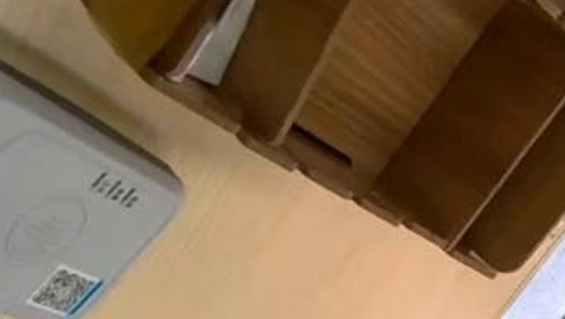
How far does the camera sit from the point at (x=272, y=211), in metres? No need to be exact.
Approx. 0.40 m

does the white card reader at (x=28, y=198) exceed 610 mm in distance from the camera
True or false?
False

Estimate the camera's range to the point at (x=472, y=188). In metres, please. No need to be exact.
Approx. 0.29 m

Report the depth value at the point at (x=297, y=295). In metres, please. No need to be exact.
Approx. 0.46 m

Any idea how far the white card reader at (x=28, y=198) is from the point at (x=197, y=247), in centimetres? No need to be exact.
Approx. 12 cm

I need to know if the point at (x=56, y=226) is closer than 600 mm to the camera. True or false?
True

